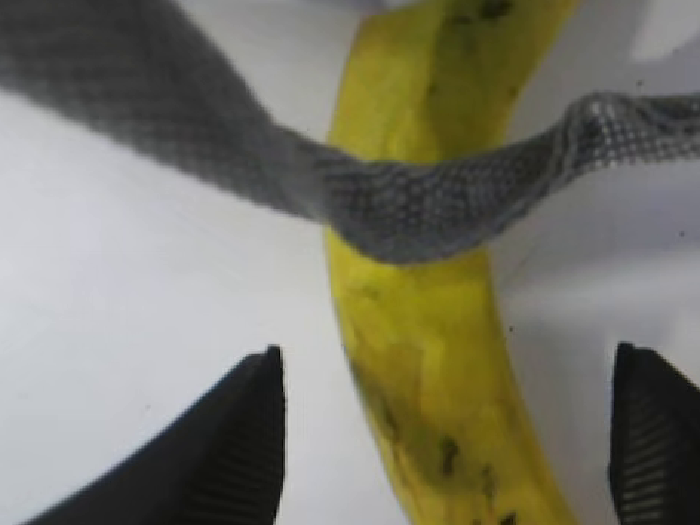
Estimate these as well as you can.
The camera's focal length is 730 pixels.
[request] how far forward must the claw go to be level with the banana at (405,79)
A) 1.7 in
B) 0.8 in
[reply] A
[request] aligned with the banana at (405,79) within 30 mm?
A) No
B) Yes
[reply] A
